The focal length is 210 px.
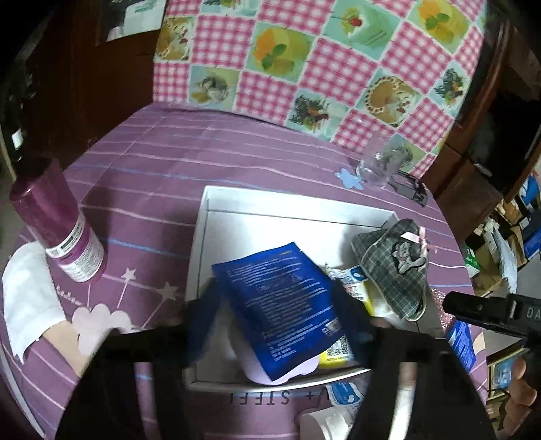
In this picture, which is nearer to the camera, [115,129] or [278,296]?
[278,296]

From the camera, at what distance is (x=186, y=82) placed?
364 millimetres

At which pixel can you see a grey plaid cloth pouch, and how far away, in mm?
[395,267], 174 mm

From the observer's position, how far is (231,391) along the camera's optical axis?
0.106m

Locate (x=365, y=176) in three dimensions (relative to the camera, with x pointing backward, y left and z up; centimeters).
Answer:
(-37.9, -18.0, 10.0)

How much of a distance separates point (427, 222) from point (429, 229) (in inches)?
0.87

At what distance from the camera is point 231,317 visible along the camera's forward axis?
171 millimetres

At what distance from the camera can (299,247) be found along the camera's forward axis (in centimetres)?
24.1

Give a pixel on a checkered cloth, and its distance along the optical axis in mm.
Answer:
(321,61), 298 mm

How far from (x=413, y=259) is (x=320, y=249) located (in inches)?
4.41

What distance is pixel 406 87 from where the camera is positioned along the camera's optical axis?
0.287m

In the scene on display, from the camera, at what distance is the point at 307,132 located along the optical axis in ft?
1.509

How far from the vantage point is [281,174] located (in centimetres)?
33.2

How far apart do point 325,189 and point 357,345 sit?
29.1 cm

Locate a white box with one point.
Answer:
(202,216)

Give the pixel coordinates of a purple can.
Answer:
[57,223]

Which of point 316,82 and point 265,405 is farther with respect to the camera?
point 316,82

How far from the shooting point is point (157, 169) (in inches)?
10.91

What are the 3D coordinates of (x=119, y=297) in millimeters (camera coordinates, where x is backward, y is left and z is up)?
(-153, 154, -69)

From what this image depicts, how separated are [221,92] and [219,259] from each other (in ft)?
1.287

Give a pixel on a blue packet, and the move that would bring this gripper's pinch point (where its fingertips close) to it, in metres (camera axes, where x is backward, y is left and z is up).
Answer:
(284, 304), offset (-0.033, -0.008, -0.030)

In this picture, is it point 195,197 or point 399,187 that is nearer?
point 195,197
